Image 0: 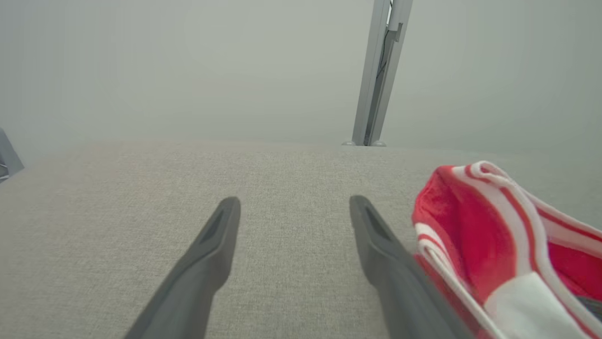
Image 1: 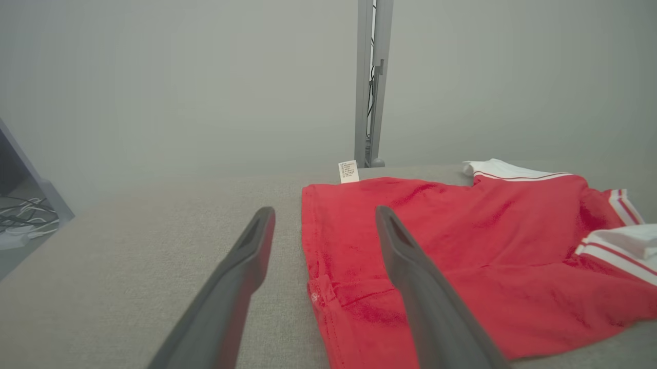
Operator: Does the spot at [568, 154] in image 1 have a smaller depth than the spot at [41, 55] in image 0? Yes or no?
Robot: No.
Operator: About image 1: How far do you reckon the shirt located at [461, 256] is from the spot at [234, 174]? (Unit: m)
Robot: 0.666
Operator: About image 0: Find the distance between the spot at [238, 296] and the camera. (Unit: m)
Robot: 0.179
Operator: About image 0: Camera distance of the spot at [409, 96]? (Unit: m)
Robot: 0.650
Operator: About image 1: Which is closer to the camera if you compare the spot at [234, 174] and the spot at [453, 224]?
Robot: spot at [453, 224]
